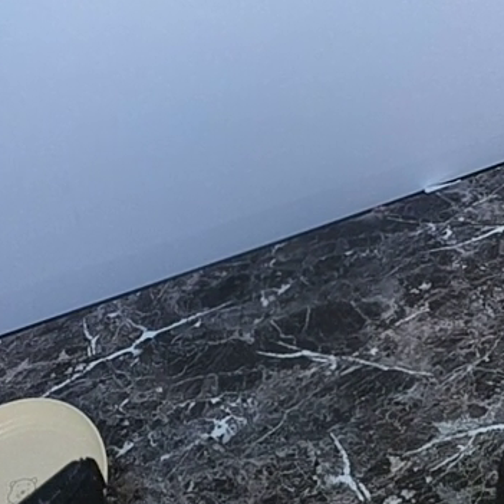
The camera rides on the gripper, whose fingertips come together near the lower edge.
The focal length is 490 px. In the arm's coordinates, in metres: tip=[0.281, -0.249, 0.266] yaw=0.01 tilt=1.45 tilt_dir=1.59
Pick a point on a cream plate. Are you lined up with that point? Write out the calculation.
Cream plate: pixel (6, 453)
Going straight down, the gripper lands: below the image
Error right in the image ≈ -0.310 m
Error up in the image ≈ 0.169 m
Image right, in the arm's axes = (cos(yaw), sin(yaw)) = (cos(0.01), sin(0.01)) = (1.000, 0.010)
Image up, in the arm's axes = (-sin(yaw), cos(yaw)) = (-0.010, 1.000)
Move = error right × image right + error up × image up = -0.310 × (1.000, 0.010) + 0.169 × (-0.010, 1.000) = (-0.312, 0.166) m
Target = tip + move = (0.281, -0.249) + (-0.312, 0.166) = (-0.031, -0.083) m
Distance to move = √((-0.312)² + 0.166²) = 0.353 m
Lined up (within 0.02 m)? 0.353 ≥ 0.02, so no
